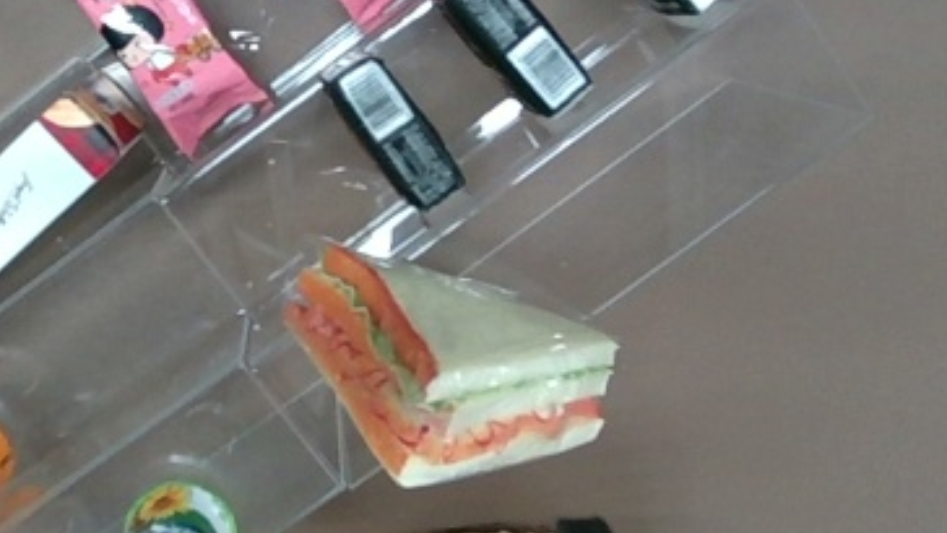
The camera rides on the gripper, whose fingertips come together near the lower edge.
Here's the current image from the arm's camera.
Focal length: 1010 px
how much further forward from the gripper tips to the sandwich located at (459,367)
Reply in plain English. 18.8 cm forward.
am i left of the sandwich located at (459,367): Yep.
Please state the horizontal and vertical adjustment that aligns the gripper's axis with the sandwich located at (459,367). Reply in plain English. The gripper should go 5.1 cm right and 3.3 cm down.
